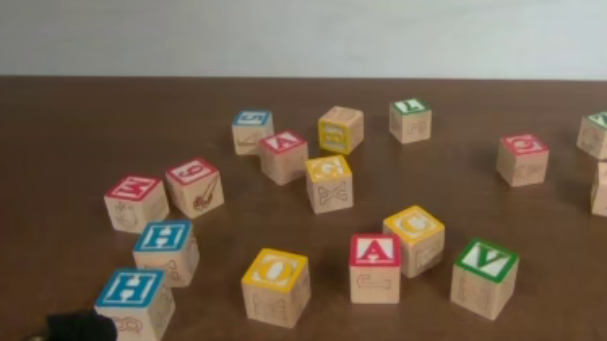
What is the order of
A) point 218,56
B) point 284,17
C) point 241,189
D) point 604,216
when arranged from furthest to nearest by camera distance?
point 218,56 → point 284,17 → point 241,189 → point 604,216

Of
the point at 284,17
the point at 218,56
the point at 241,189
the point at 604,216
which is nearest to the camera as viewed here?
the point at 604,216

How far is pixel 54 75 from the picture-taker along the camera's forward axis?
0.69 metres

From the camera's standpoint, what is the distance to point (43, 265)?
384 millimetres

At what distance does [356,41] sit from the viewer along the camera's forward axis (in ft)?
1.96

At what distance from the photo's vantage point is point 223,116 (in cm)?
55.8

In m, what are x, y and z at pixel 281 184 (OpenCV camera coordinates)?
(-0.016, 0.011, 0.441)

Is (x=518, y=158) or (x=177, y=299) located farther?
(x=518, y=158)

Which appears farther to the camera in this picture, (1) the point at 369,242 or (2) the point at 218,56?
(2) the point at 218,56

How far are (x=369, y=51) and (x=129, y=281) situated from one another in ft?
1.27

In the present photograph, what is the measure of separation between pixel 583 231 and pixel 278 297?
22.3cm

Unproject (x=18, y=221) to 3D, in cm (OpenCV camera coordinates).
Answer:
(-21.2, 3.8, 42.9)

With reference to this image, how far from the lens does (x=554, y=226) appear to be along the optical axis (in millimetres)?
367

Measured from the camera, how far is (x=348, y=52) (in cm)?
60.5

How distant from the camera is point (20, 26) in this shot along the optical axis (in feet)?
2.16

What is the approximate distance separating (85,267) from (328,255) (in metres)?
0.16

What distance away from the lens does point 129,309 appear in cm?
29.9

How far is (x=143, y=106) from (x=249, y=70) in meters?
0.13

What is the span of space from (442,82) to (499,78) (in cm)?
6.8

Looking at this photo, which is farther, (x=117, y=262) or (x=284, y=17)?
(x=284, y=17)

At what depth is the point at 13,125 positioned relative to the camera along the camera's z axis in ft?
1.88

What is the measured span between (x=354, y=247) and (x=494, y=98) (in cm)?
31.2

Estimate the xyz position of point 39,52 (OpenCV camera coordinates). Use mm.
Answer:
(-313, -142, 672)
